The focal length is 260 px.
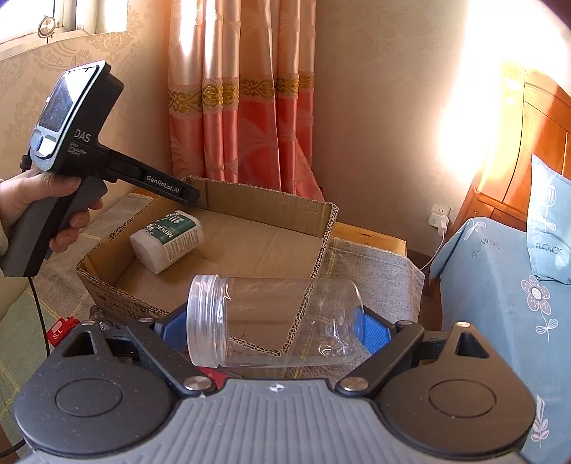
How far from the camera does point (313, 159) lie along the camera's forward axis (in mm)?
1057

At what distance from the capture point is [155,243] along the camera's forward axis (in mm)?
304

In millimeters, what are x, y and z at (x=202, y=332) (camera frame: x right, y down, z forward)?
(-34, 40, 113)

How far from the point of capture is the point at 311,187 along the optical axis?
990mm

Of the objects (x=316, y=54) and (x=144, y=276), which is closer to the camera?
(x=144, y=276)

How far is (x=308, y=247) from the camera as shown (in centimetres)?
39.2

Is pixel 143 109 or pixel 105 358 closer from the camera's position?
pixel 105 358

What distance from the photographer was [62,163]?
12.8 centimetres

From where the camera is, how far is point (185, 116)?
0.502 metres

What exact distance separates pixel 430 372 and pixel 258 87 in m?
0.706

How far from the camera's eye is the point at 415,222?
3.545 ft

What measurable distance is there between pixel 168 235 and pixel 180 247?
0.022m

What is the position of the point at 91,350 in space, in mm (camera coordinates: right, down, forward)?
(-66, 38, 72)

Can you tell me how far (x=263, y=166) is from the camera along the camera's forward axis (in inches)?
30.18

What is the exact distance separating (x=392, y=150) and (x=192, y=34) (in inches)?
32.93

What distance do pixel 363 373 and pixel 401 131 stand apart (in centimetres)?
105.1

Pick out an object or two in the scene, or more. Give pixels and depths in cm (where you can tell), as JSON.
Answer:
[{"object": "clear plastic jar", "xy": [271, 321]}, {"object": "blue bed", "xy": [500, 285], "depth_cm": 50.5}, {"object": "grey checked cloth", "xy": [371, 275], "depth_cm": 37.2}, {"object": "red toy", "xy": [60, 329], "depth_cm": 23.0}, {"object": "box", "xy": [321, 250]}]

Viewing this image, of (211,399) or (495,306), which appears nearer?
(211,399)
